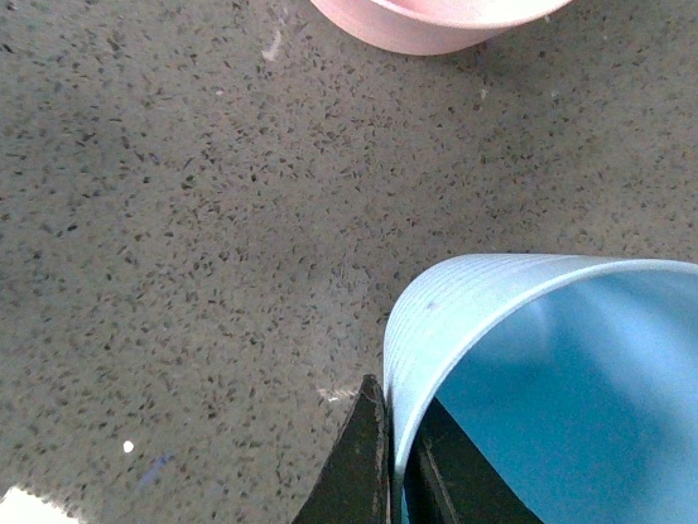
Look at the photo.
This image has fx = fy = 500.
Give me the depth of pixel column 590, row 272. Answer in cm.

About 7.2 cm.

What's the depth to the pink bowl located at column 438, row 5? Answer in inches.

About 7.2 in.

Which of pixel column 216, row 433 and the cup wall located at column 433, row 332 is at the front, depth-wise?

The cup wall located at column 433, row 332.

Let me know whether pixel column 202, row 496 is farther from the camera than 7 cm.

Yes.

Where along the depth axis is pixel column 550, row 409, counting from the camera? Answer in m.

About 0.147 m.

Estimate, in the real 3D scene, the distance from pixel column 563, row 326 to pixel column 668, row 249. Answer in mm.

About 83 mm.

